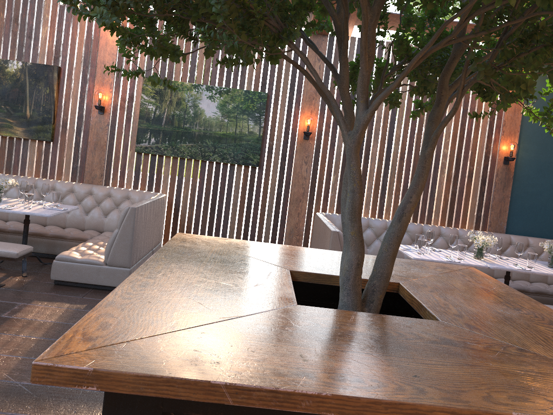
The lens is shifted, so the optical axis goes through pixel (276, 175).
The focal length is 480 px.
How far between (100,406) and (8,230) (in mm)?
3682

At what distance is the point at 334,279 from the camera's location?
2.21m

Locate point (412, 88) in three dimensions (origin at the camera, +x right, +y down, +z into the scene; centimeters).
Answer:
(74, -48, 262)

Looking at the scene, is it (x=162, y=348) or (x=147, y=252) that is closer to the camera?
(x=162, y=348)

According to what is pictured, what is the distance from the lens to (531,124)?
6548 millimetres

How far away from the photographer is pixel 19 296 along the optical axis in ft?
14.0

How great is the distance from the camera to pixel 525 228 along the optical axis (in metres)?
6.60

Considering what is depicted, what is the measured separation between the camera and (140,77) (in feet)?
20.8

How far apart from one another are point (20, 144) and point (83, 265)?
102 inches

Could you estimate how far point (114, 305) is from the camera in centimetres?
146

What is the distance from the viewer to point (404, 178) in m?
6.49

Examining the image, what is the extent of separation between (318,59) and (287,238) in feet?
8.00

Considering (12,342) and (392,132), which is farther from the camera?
(392,132)

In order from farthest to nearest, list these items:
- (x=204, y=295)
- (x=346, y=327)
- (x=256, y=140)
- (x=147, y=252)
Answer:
(x=256, y=140) → (x=147, y=252) → (x=204, y=295) → (x=346, y=327)

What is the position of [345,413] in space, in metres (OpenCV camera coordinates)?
(0.15, 0.53, 1.06)

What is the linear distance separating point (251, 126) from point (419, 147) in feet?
7.52

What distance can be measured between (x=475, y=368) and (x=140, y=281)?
3.71 ft

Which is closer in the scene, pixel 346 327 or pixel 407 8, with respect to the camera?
pixel 346 327

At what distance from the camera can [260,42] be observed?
2.06 metres

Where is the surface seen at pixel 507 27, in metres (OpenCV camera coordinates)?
(0.76, -0.49, 1.58)

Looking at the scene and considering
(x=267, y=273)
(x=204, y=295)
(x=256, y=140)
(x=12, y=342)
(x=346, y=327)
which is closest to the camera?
(x=346, y=327)

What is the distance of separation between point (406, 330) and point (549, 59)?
3.24 ft

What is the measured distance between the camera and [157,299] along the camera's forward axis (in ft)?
5.13
